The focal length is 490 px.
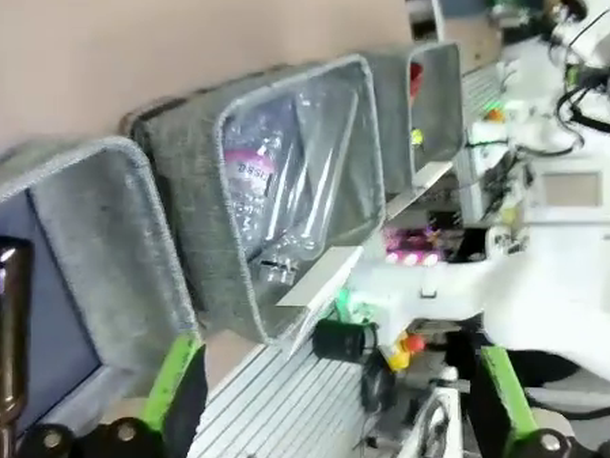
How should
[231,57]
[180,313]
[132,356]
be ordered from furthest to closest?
[231,57] → [132,356] → [180,313]

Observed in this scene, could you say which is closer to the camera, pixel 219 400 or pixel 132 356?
pixel 132 356

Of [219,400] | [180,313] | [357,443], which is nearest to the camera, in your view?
[180,313]

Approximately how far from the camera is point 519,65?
251.9 cm

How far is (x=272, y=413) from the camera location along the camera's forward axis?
0.802 m

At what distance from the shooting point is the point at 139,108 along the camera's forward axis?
0.414 metres

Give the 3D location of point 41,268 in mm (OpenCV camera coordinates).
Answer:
(-196, 29, 330)

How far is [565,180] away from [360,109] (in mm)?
2225

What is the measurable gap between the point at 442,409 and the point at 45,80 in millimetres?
1220

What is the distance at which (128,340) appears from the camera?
381mm

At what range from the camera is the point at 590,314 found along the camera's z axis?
29.80 inches

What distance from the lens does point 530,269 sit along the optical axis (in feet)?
2.768

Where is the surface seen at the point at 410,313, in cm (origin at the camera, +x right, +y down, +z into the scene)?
(21.6, 17.2, 98.3)

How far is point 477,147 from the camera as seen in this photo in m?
1.933

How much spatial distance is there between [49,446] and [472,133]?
2.066 meters

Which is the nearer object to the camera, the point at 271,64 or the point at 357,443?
the point at 271,64

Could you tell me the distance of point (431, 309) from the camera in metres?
0.960

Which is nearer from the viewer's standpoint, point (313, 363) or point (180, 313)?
point (180, 313)

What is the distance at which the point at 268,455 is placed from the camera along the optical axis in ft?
2.601

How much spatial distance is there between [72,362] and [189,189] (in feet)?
0.551

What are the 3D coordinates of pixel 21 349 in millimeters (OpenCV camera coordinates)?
(-187, 79, 281)

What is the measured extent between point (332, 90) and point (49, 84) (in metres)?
0.338

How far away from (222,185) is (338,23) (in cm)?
45.4
